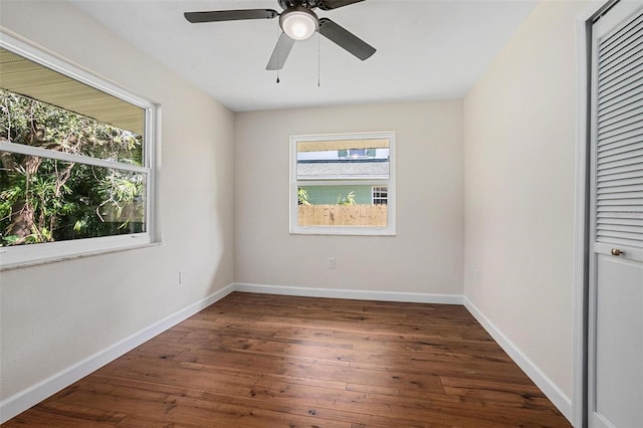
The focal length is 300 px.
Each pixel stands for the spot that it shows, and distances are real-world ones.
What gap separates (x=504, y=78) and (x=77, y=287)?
345 cm

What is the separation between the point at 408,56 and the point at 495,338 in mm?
2493

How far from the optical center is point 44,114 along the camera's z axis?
6.08 feet

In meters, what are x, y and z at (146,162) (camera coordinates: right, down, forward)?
(-1.55, -0.46, 2.63)

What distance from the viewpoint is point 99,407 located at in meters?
1.68

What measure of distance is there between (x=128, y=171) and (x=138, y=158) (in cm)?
17

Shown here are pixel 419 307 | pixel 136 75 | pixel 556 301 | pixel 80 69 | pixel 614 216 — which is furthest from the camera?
pixel 419 307

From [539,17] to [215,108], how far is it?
311 centimetres

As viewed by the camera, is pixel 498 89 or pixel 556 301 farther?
pixel 498 89

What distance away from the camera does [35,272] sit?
1.71m

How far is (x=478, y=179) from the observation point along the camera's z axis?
9.78 feet

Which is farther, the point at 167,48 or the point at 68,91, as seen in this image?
the point at 167,48

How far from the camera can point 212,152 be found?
3486 mm

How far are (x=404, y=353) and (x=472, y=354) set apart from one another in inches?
20.7

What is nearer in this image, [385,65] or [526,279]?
[526,279]

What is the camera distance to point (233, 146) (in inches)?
156

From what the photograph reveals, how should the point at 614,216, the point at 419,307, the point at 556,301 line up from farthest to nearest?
the point at 419,307
the point at 556,301
the point at 614,216

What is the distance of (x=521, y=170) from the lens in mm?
2094

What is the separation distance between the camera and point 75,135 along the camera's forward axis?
80.4 inches

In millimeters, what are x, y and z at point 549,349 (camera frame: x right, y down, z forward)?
(1362, 809, 1779)

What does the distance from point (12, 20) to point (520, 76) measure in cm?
311

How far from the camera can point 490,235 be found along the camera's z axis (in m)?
2.70

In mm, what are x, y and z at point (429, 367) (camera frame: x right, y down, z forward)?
(762, 1081, 2098)
